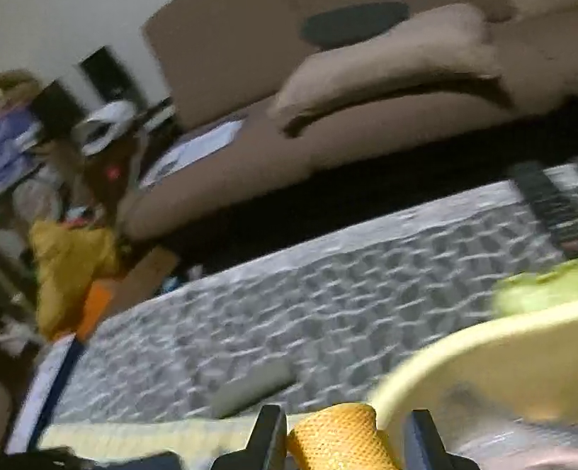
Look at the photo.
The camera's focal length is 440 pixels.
<question>Estimate the real-world distance between the surface at (144, 400) and the surface at (85, 260). Roughly is fine. Say it as you would aloud.</question>
<answer>seventy-six centimetres</answer>
<question>Find the real distance, not the image one, between the surface at (511, 426) and the surface at (193, 186). Roughly is fine. Say it as you would aloud.</question>
<answer>one hundred four centimetres</answer>
<question>Estimate depth: the surface at (379, 295). Roughly is fine. Say it as you would aloud.</question>
<answer>forty-five centimetres</answer>
<question>Range to the surface at (511, 426)? Roughly is fine. Say it as you would aloud.</question>
<answer>eighteen centimetres</answer>
<question>What distance separates the surface at (379, 295) from the surface at (102, 134)? Roughly is fine. Say it as you would aloud.</question>
<answer>one hundred fifteen centimetres</answer>
<question>Give me the depth of the surface at (59, 308). Roughly is fine. Say it as you would aloud.</question>
<answer>one hundred fourteen centimetres</answer>
<question>How far does the camera sit from the surface at (85, 260)? Roughly is fine. Say it as you would aloud.</question>
<answer>one hundred fourteen centimetres</answer>
<question>camera to the surface at (193, 186) distance pls
Roughly is fine. Say it as you would aloud.</question>
<answer>one hundred thirteen centimetres</answer>
